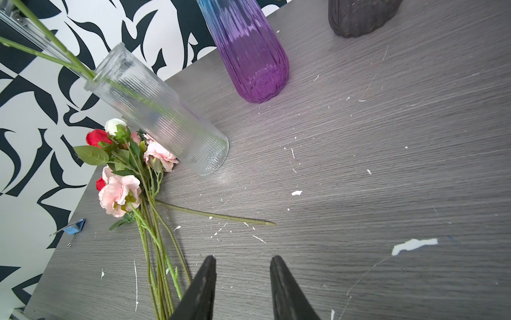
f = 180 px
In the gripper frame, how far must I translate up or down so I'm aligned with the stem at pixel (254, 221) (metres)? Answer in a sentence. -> For the arm to point straight at the stem at pixel (254, 221), its up/down shift in gripper coordinates is 0.090 m down.
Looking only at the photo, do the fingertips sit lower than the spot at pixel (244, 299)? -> No.
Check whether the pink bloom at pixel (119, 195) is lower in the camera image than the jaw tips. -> No.
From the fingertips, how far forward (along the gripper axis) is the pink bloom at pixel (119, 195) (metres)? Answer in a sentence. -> The forward offset of the pink bloom at pixel (119, 195) from the gripper's fingertips along the gripper's axis is 0.210 m.
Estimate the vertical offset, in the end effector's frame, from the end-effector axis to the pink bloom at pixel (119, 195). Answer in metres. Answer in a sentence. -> For the arm to point straight at the pink bloom at pixel (119, 195), its up/down shift in the gripper's own frame is 0.114 m down.
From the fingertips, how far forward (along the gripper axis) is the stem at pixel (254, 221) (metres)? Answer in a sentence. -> The forward offset of the stem at pixel (254, 221) from the gripper's fingertips along the gripper's axis is 0.120 m.
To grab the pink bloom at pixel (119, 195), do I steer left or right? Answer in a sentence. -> To line up with the pink bloom at pixel (119, 195), the gripper must shift left.
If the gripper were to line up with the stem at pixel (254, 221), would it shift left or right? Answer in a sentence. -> To center on the stem at pixel (254, 221), the arm must translate right.
